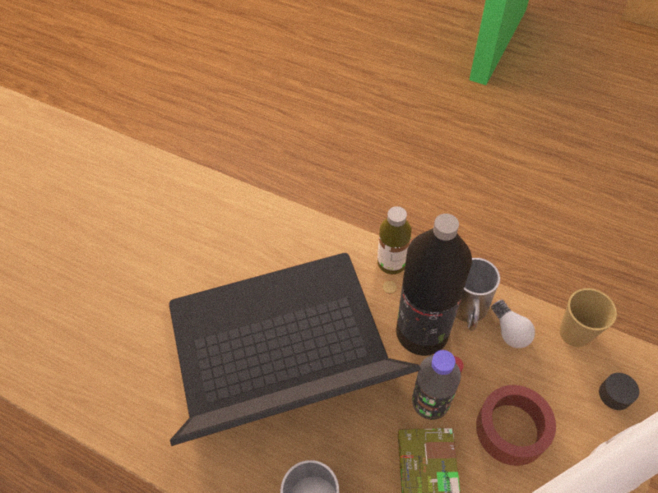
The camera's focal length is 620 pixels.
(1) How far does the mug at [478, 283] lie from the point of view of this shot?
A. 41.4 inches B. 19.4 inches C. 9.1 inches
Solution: A
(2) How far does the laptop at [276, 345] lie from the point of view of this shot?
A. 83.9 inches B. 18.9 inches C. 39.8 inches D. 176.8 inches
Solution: C
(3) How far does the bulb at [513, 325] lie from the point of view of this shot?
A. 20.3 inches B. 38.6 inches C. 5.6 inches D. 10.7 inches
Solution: B
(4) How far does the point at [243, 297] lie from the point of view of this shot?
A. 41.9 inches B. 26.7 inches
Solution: A
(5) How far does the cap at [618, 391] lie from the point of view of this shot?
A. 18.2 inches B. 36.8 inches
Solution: B
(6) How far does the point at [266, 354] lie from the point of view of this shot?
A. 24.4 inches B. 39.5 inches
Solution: B
